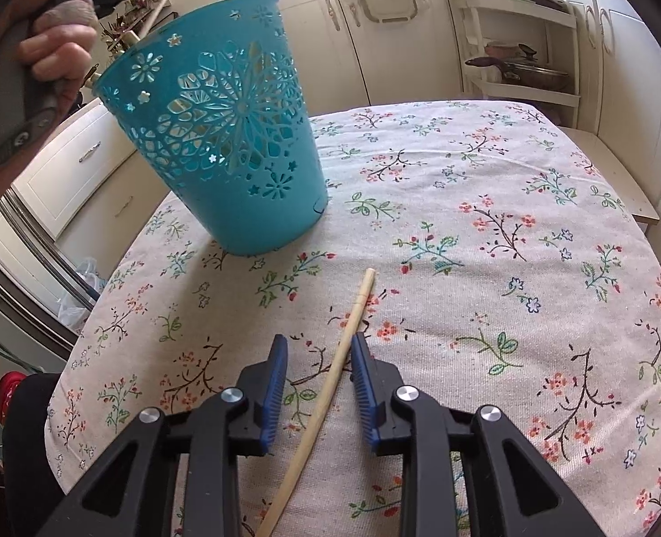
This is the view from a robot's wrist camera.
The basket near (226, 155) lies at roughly 13.2 cm from the camera.
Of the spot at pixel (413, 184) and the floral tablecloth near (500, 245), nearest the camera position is the floral tablecloth near (500, 245).
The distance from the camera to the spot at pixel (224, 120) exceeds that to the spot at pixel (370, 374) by 2.5 cm.
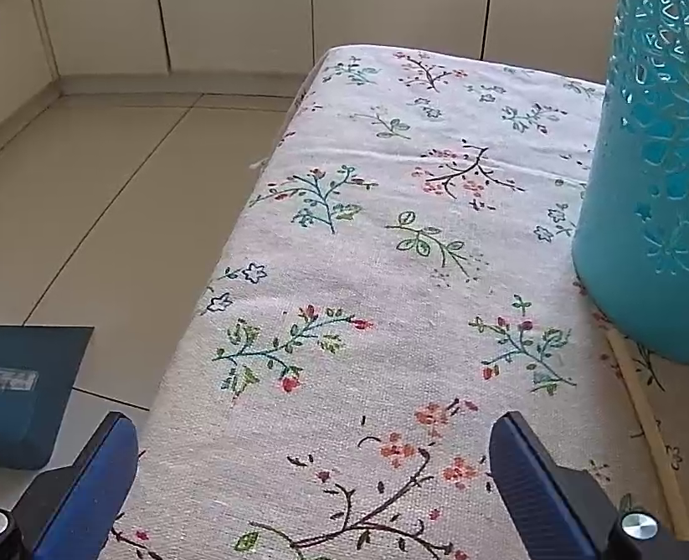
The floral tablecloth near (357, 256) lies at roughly 20.7 cm from the camera.
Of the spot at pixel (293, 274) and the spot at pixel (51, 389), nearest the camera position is the spot at pixel (293, 274).
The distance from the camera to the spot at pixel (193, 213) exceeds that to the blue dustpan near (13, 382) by 28.5 cm.
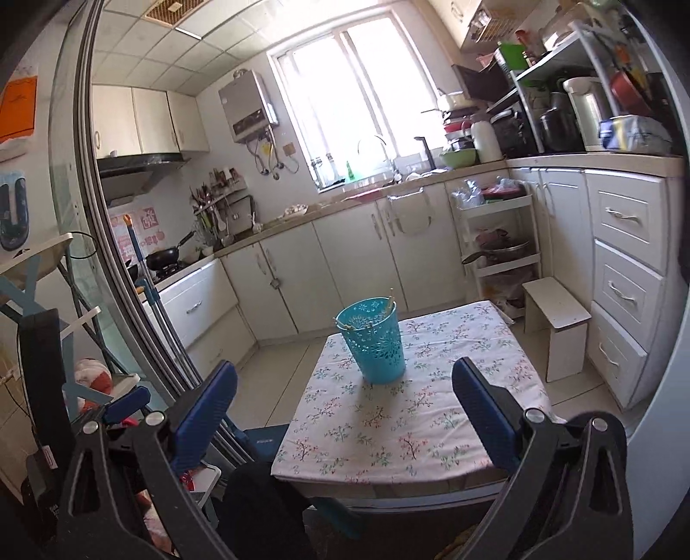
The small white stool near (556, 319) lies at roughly 70.1 cm from the camera.
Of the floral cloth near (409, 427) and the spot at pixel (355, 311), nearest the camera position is the floral cloth near (409, 427).
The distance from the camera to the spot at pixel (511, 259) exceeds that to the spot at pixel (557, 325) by 37.1 cm.
